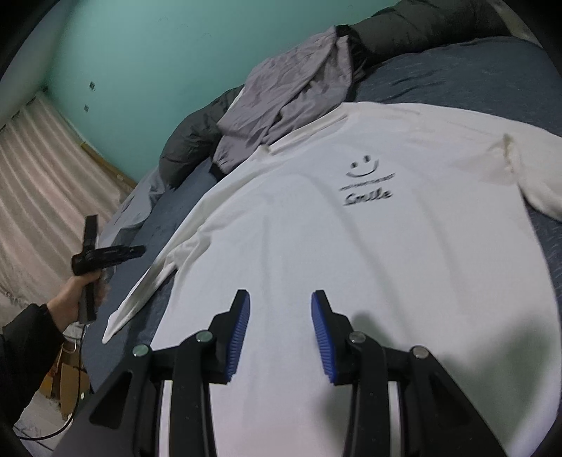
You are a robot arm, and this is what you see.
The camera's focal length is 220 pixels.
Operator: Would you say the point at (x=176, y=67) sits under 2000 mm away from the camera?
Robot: yes
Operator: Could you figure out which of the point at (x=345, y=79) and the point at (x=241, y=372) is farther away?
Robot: the point at (x=345, y=79)
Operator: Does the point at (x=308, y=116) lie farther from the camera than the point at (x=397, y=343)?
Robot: yes
